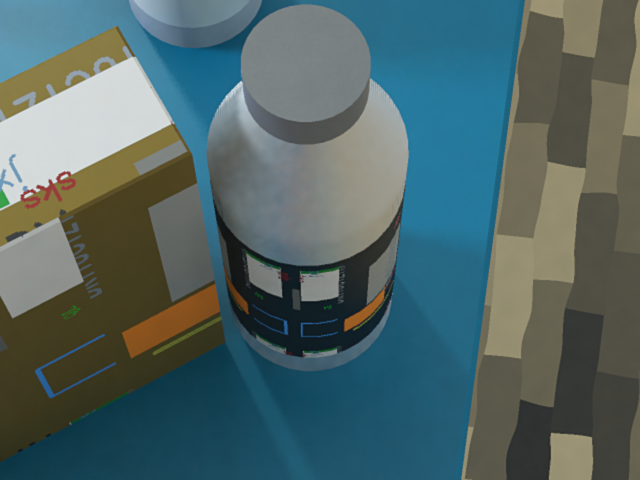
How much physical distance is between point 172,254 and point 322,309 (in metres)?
0.053

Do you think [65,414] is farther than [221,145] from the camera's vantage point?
Yes

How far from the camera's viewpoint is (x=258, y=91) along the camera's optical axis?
40.2 centimetres

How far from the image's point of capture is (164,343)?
0.523 metres

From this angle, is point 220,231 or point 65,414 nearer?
point 220,231

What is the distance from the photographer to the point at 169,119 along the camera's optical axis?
0.414m

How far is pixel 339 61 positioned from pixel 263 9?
0.196 metres

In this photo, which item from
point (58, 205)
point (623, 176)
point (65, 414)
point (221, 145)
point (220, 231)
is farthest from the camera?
point (623, 176)

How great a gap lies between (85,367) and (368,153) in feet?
0.406

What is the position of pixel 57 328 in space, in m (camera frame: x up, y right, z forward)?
(-0.023, -0.070, 0.465)

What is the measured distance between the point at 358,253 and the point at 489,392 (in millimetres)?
975

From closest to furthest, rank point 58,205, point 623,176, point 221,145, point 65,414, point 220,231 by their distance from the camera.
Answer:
point 58,205, point 221,145, point 220,231, point 65,414, point 623,176

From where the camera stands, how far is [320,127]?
15.86 inches

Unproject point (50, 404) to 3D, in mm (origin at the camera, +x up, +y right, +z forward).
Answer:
(-48, -79, 517)

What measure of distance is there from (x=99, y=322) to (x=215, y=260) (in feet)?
0.299

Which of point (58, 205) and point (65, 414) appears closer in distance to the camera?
point (58, 205)

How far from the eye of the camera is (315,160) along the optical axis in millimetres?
420

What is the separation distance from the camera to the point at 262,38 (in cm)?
40.6

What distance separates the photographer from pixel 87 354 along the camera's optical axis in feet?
1.627

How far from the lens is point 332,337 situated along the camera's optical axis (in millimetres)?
520

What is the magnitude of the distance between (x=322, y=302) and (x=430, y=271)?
0.273 feet

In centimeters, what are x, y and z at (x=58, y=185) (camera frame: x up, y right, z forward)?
(1.3, -6.1, 40.8)

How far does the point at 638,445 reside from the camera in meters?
1.403
